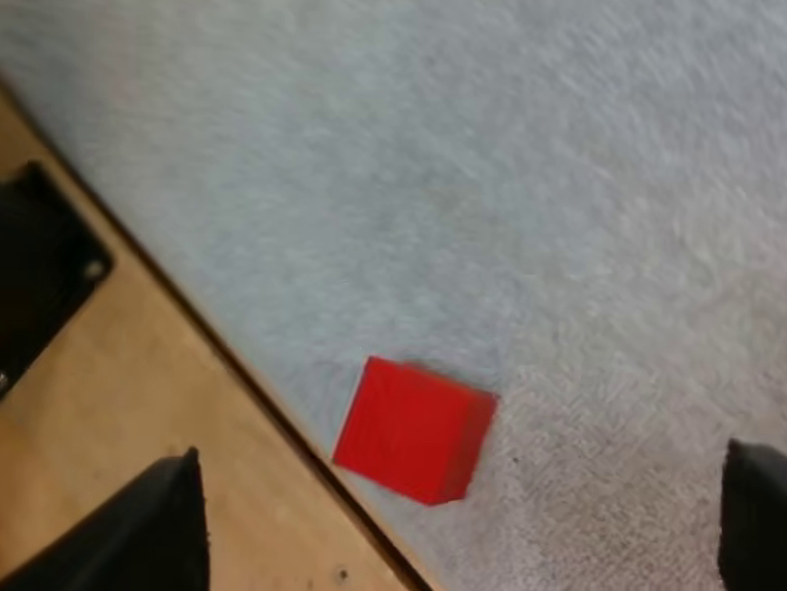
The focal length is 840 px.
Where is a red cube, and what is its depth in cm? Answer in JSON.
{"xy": [417, 429], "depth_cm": 28.7}
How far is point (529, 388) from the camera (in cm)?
31.3
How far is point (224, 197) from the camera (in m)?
0.385
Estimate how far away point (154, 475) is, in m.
0.098
